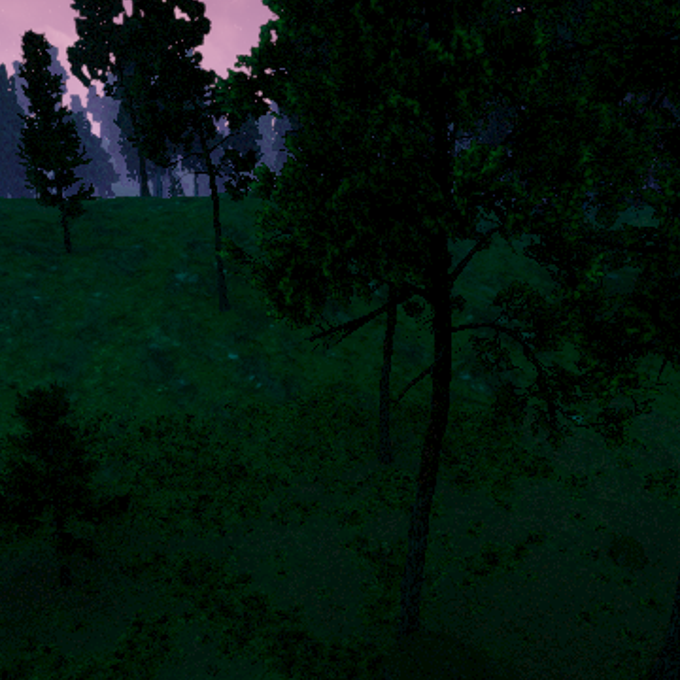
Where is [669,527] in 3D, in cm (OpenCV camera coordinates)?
(1643, 940, 2784)

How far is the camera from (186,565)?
2811 centimetres

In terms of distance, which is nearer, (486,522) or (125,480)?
(486,522)

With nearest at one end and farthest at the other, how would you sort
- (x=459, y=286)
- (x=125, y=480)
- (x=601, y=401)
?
1. (x=601, y=401)
2. (x=125, y=480)
3. (x=459, y=286)

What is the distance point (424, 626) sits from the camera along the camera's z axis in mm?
23658

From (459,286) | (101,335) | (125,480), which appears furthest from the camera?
(459,286)

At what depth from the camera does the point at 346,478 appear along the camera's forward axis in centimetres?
3362

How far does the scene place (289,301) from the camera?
14.0 m

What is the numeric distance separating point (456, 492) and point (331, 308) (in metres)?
23.8

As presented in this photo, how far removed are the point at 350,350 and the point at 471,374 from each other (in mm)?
9461

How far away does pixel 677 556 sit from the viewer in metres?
26.0

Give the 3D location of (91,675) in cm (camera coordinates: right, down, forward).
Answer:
(-863, 1193, 2171)

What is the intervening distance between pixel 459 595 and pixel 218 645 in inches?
397

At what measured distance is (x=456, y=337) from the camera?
48.1m

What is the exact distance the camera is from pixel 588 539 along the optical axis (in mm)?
27693

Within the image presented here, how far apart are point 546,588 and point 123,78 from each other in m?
64.6

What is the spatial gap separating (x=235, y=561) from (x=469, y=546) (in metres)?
11.0

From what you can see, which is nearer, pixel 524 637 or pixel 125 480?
pixel 524 637

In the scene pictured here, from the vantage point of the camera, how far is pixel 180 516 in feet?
103

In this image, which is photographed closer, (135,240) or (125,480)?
(125,480)

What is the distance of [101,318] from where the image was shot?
4666 cm

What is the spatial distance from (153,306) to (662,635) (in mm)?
40180

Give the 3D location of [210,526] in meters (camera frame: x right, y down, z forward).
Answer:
(-6.32, 9.47, 30.72)
